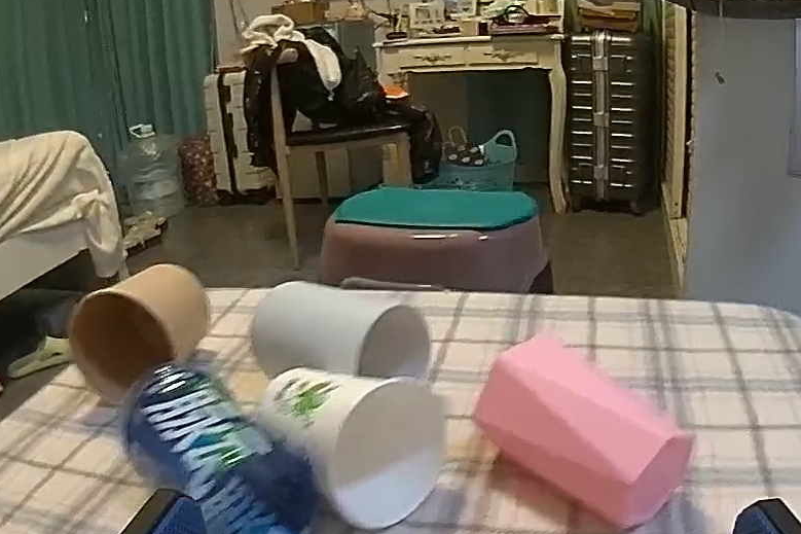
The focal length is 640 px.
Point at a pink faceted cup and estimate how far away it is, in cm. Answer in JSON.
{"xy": [580, 435], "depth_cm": 27.8}
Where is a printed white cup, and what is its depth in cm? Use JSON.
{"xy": [368, 452], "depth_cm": 27.8}
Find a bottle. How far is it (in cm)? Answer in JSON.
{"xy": [221, 458], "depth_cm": 23.9}
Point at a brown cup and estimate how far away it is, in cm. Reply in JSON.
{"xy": [138, 329], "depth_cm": 44.9}
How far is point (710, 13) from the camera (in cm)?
103.4
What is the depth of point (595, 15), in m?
2.152
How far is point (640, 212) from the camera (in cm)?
243.7
